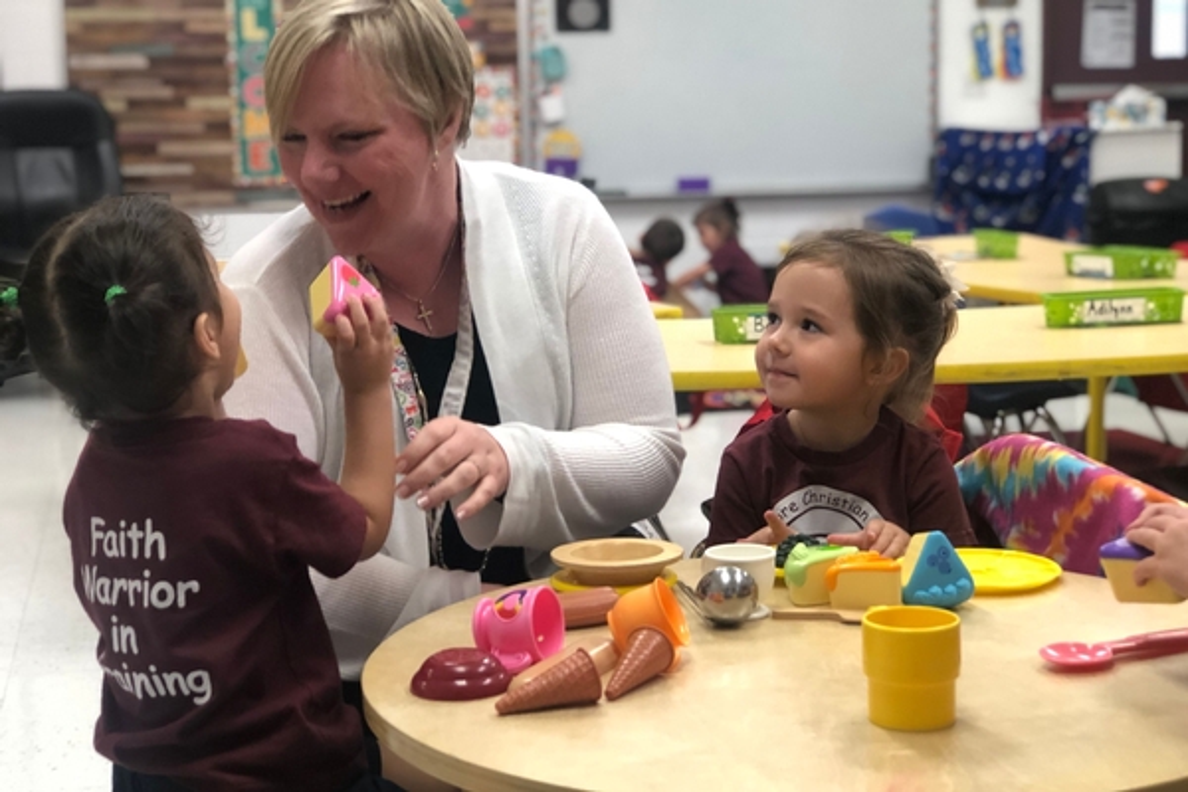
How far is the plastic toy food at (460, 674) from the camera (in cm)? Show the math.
Edge pixels: (412, 677), (512, 677)
True size ≈ 8.3 cm
Apparent size = 512 - 412 = 100 px
Focal length ≈ 1500 px
Distance = focal length · true size / apparent size = 1500 · 8.3 / 100 = 124.5 cm
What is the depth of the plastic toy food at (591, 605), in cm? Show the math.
Edge pixels: (560, 604), (618, 596)
True size ≈ 5.4 cm
Apparent size = √((618 - 560)² + (604 - 596)²) = 59 px
Distance = focal length · true size / apparent size = 1500 · 5.4 / 59 = 137.3 cm
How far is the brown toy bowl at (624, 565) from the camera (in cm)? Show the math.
Edge pixels: (550, 558), (681, 558)
True size ≈ 13.3 cm
Apparent size = 681 - 550 = 131 px
Distance = focal length · true size / apparent size = 1500 · 13.3 / 131 = 152.3 cm
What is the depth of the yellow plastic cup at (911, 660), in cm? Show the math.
Edge pixels: (911, 605), (911, 731)
True size ≈ 9.4 cm
Apparent size = 731 - 605 = 126 px
Distance = focal length · true size / apparent size = 1500 · 9.4 / 126 = 111.9 cm
